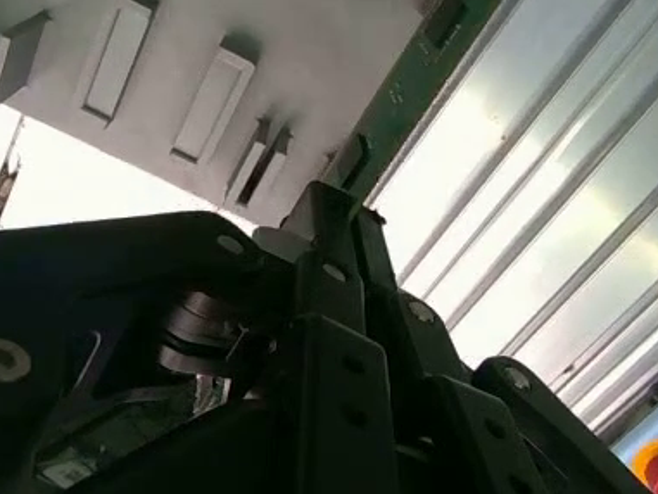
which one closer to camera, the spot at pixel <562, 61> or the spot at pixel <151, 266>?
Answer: From the camera's viewpoint, the closer of the spot at pixel <562, 61> and the spot at pixel <151, 266> is the spot at pixel <151, 266>.
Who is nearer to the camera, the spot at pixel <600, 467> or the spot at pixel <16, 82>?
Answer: Comparing the spot at pixel <600, 467> and the spot at pixel <16, 82>, the smaller distance from the camera belongs to the spot at pixel <600, 467>.
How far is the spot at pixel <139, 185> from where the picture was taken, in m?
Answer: The spot at pixel <139, 185> is at a depth of 0.336 m.
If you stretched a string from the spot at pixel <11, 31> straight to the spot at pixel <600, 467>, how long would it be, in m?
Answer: As the crow flies, the spot at pixel <11, 31> to the spot at pixel <600, 467> is 0.255 m.
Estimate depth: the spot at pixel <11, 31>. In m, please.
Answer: The image puts the spot at pixel <11, 31> at a depth of 0.261 m.
